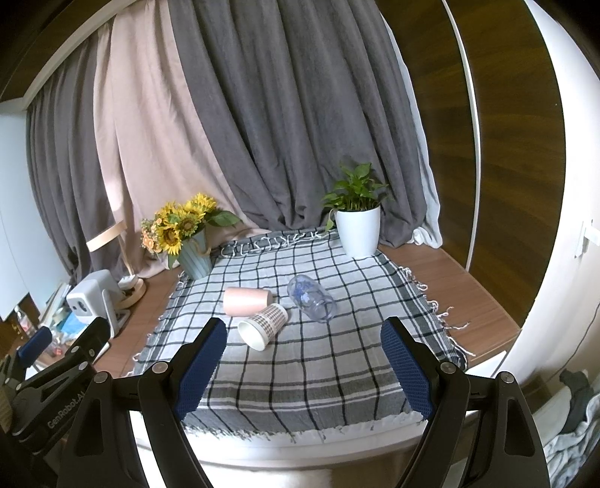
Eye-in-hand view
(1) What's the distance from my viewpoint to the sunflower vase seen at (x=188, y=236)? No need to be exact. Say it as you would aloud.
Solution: six hundred thirteen millimetres
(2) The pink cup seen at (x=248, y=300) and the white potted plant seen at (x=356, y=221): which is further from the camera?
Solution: the white potted plant
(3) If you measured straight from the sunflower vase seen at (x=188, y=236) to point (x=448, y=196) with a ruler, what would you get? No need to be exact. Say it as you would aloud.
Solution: seven hundred sixty-nine millimetres
